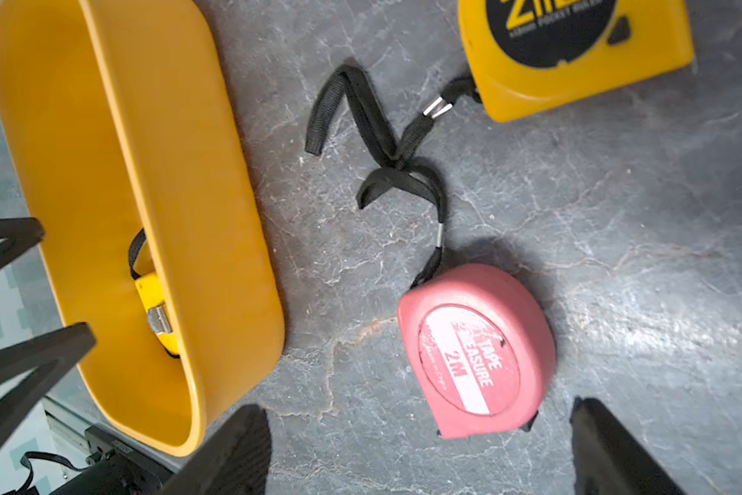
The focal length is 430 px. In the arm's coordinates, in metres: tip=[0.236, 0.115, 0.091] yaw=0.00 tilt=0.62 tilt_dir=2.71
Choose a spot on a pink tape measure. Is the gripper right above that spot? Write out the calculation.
Pink tape measure: pixel (473, 327)
Where the gripper would land: (528, 307)
Offset right in the picture: about -0.017 m
Offset up in the picture: about -0.010 m
Picture right, in the arm's axes = (cos(yaw), sin(yaw)) = (cos(0.00), sin(0.00)) = (1.000, 0.000)
Picture up, in the arm's axes = (-sin(yaw), cos(yaw)) = (0.000, 1.000)
Move = offset right * picture right + offset up * picture up = -0.017 * (1.000, 0.000) + (-0.010) * (0.000, 1.000) = (-0.017, -0.010) m
Goal = tip + move = (0.236, 0.115) + (-0.017, -0.010) = (0.219, 0.105) m
Distance to move = sqrt((-0.017)^2 + (-0.010)^2) = 0.01972 m
Lined up (within 0.02 m)? 0.01972 < 0.02, so yes
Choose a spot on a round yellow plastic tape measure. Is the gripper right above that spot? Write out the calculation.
Round yellow plastic tape measure: pixel (572, 4)
Where the gripper would land: (528, 307)
Offset right in the picture: about 0.012 m
Offset up in the picture: about 0.091 m
Picture right, in the arm's axes = (cos(yaw), sin(yaw)) = (cos(0.00), sin(0.00)) = (1.000, 0.000)
Picture up, in the arm's axes = (-sin(yaw), cos(yaw)) = (0.000, 1.000)
Move = offset right * picture right + offset up * picture up = 0.012 * (1.000, 0.000) + 0.091 * (0.000, 1.000) = (0.012, 0.091) m
Goal = tip + move = (0.236, 0.115) + (0.012, 0.091) = (0.248, 0.206) m
Distance to move = sqrt(0.012^2 + 0.091^2) = 0.092 m
Lined up (within 0.02 m)? 0.092 >= 0.02, so no
